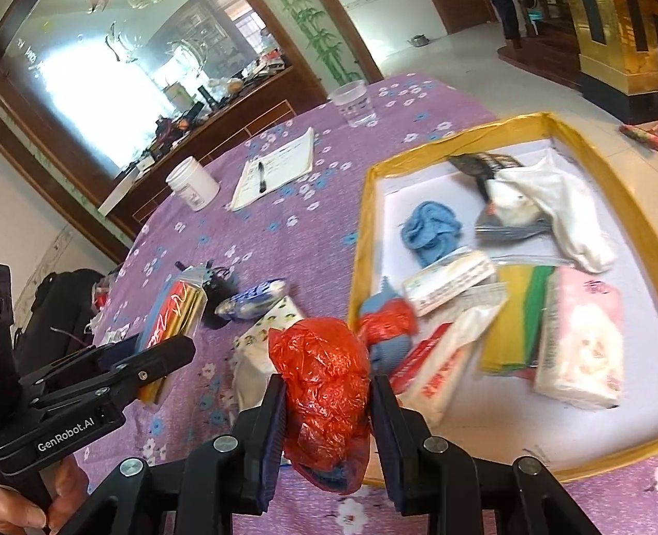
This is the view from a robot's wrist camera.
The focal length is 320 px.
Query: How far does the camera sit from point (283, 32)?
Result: 0.995 metres
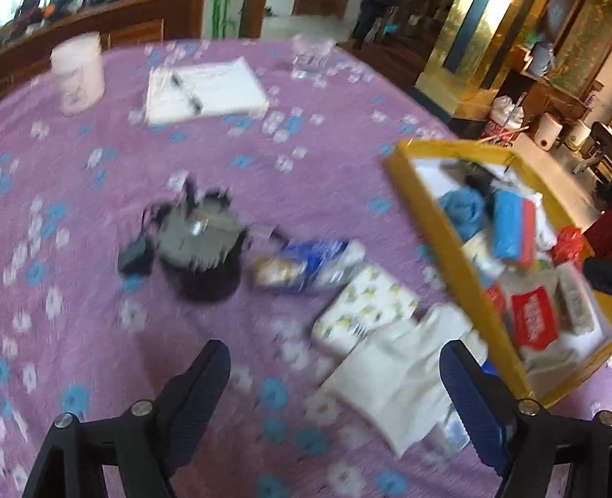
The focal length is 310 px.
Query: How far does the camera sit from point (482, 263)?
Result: 0.256 metres
